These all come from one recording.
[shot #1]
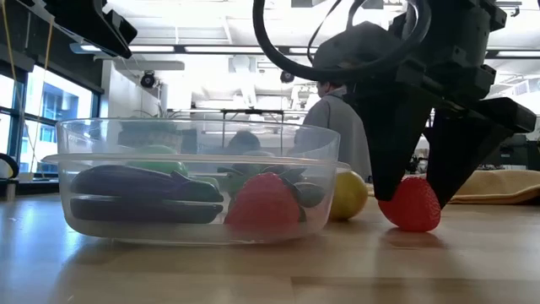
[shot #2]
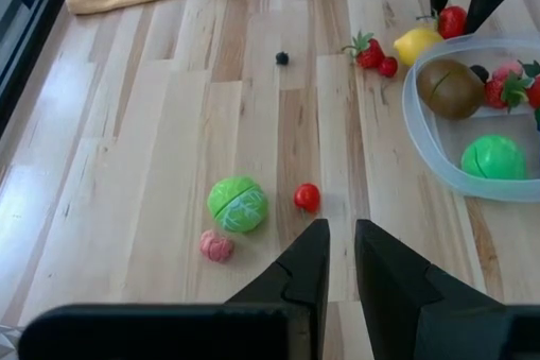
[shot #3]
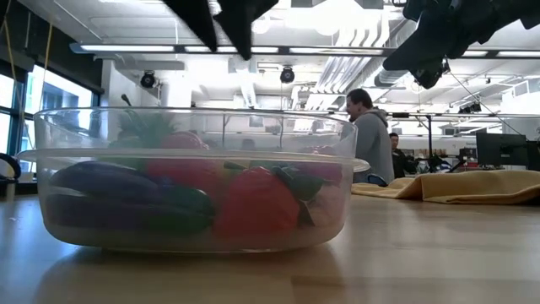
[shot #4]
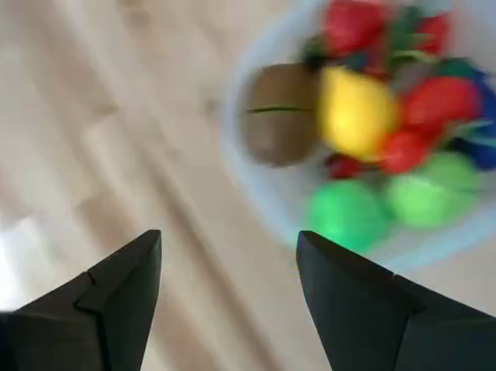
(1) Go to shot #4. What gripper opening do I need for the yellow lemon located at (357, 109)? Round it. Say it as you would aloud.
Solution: Two inches
